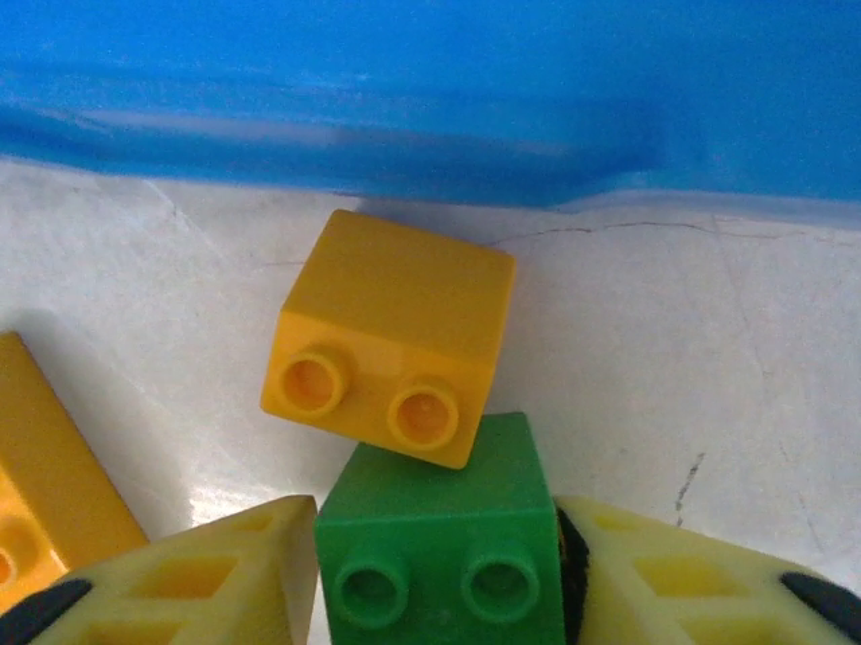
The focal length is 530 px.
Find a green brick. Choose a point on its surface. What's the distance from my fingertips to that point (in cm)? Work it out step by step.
Where the fingertips would meet: at (432, 523), depth ≈ 9.3 cm
Green brick: at (437, 556), depth ≈ 7.1 cm
Forward = object depth - fingertip depth = 7.1 - 9.3 = -2.2 cm
Right of the fingertips ≈ 0.0 cm
Down from the fingertips ≈ -0.4 cm
Straight-line distance = √(forward² + right² + down²) = √((-2.2)² + 0.0² + (-0.4)²) = 2.2 cm
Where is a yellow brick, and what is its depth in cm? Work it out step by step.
Location: (390, 329)
Opposite edges: (283, 306), (496, 365)
Span in the image = √((496 - 283)² + (365 - 306)²) = 221 px
True span ≈ 3.2 cm
Distance = focal length · true span / span in the image = 530 · 3.2 / 221 = 7.7 cm
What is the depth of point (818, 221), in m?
0.09
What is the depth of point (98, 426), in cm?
11.3
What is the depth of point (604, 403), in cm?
10.2
